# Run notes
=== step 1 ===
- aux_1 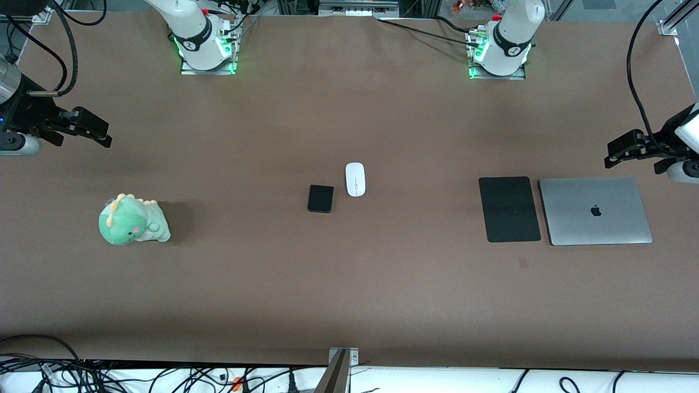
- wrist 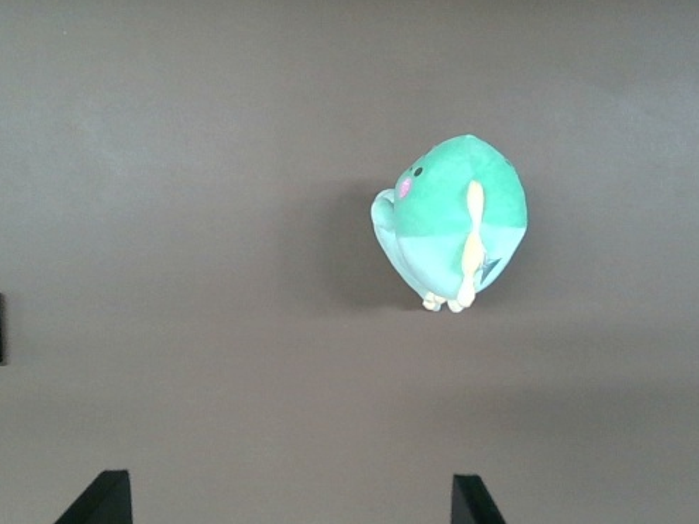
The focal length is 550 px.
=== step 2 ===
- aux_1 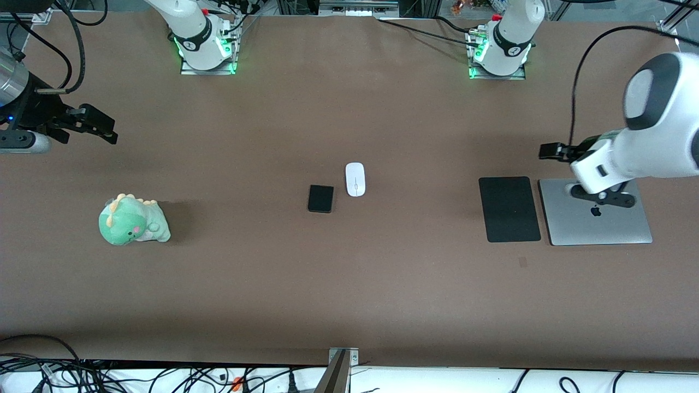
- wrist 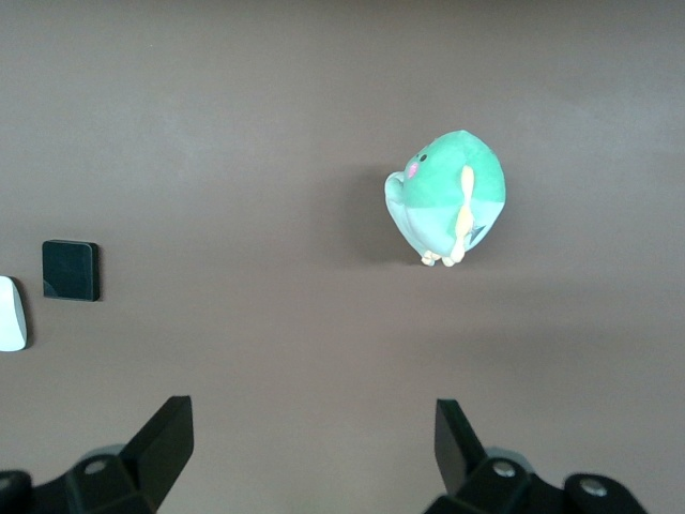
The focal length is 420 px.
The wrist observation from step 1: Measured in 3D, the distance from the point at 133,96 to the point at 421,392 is 17 in.
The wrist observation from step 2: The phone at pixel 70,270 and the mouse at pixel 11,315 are 4 in apart.
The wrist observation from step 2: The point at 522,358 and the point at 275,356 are 14 in apart.
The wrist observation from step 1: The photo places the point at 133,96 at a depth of 22 in.
